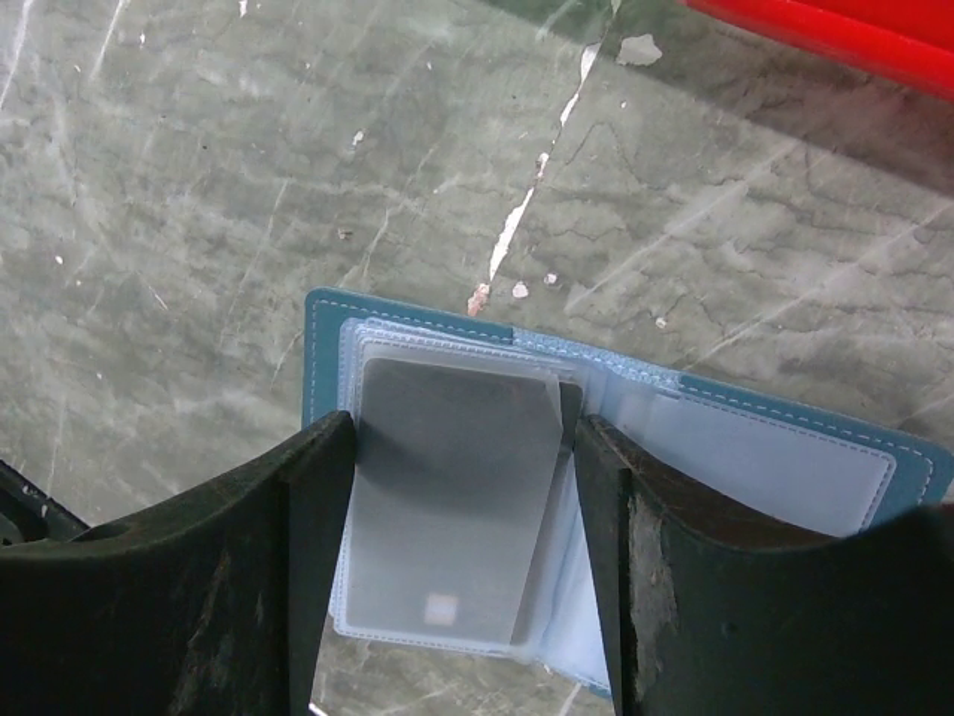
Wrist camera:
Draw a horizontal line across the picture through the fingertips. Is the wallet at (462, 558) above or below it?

below

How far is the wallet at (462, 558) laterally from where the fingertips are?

left by 4 mm

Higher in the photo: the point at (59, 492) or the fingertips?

the fingertips

